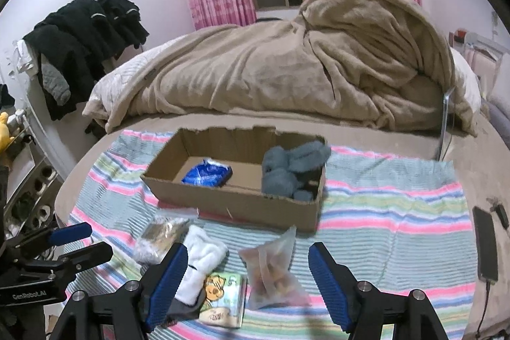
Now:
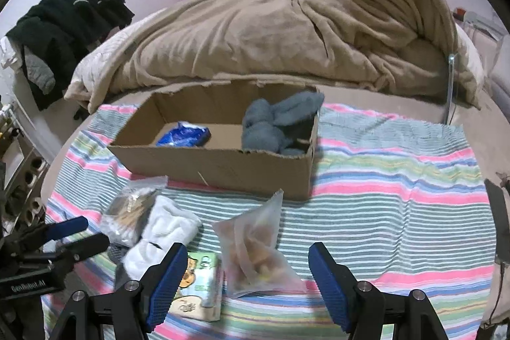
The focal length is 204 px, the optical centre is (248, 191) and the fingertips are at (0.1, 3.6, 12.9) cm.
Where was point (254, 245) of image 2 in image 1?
[274, 268]
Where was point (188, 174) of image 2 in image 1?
[215, 208]
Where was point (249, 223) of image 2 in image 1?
[271, 252]
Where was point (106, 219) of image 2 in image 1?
[142, 242]
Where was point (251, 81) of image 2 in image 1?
[270, 129]
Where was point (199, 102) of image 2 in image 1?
[222, 142]
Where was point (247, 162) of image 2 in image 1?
[269, 204]
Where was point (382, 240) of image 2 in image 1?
[372, 264]
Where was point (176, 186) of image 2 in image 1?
[204, 216]
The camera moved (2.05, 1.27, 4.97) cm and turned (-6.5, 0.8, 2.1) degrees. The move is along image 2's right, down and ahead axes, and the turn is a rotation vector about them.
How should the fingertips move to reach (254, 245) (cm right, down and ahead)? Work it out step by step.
Match in image 1: (274, 268)
Lens distortion: too large to triangulate
Depth ~ 14.9 cm
Right of the camera ~ 0.5 cm
Down from the camera ~ 4.1 cm
Offset = (right, down, depth) - fingertips = (0.5, 4.1, 14.9) - (0.1, 3.6, 12.9) = (0.4, 0.5, 2.0) cm
Between the fingers? no
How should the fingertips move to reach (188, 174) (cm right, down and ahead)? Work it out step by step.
Match in image 1: (215, 208)
Lens distortion: too large to triangulate
Depth ~ 21.9 cm
Right of the camera ~ -6.7 cm
Down from the camera ~ -1.8 cm
Offset = (right, down, depth) - fingertips = (-6.7, -1.8, 21.9) - (0.1, 3.6, 12.9) = (-6.8, -5.4, 9.0) cm
Between the fingers? no
